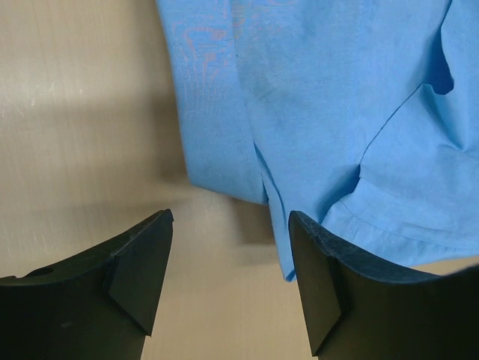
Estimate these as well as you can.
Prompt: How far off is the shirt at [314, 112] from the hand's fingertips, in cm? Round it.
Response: 10 cm

